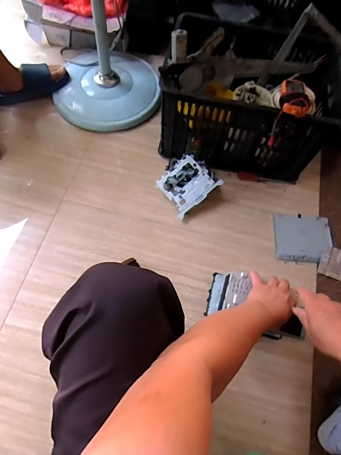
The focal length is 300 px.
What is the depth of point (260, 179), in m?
0.969
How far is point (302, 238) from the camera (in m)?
0.903
